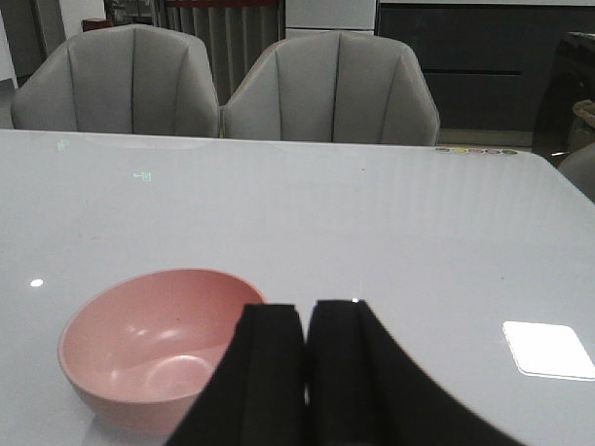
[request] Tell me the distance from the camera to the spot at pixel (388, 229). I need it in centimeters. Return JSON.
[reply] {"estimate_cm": 57.0}
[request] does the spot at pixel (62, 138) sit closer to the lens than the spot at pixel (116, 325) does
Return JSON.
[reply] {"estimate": false}
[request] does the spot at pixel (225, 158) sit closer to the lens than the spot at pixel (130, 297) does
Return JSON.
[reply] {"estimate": false}
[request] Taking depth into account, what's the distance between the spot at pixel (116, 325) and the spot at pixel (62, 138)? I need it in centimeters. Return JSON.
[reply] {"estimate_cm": 64.8}
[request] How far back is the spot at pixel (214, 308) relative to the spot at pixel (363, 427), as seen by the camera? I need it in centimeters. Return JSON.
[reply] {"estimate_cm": 30.3}
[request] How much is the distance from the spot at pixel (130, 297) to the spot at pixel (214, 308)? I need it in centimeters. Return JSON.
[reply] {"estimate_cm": 6.4}
